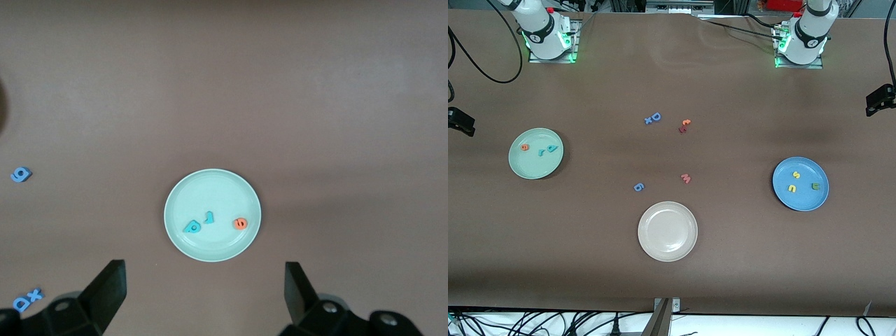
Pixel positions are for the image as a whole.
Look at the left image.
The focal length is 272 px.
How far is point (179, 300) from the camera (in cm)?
60.4
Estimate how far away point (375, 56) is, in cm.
54.7
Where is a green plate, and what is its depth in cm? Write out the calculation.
Pixel: (210, 190)
Opposite edges: (164, 215), (261, 215)
Apparent size = 261 - 164 = 97 px
Actual size ≈ 19.9 cm
Depth = focal length × actual size / apparent size = 272 × 19.9 / 97 = 55.8 cm
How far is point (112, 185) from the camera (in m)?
0.56
